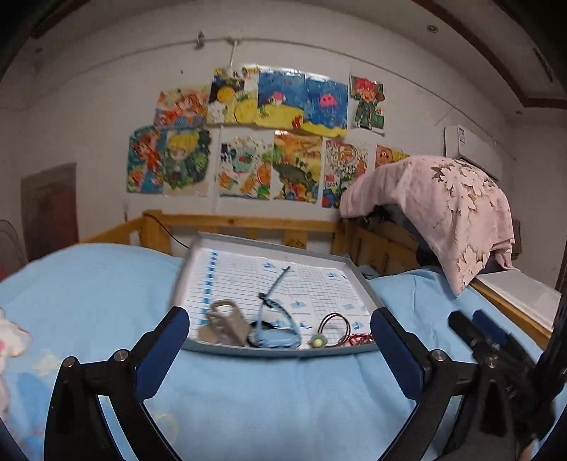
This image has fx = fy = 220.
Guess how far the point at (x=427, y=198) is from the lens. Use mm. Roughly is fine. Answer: 502 millimetres.
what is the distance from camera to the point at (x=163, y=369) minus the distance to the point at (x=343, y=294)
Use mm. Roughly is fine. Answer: -344 millimetres.
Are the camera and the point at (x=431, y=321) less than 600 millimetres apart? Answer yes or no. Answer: Yes.
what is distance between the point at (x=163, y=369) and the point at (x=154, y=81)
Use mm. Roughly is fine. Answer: 1383 millimetres.
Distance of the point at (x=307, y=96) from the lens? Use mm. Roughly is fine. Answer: 947 millimetres.
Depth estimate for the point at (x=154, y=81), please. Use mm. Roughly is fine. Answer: 798 millimetres.
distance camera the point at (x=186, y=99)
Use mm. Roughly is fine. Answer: 871 millimetres.
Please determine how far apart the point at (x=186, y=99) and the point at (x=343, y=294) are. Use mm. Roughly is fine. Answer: 1153 millimetres.
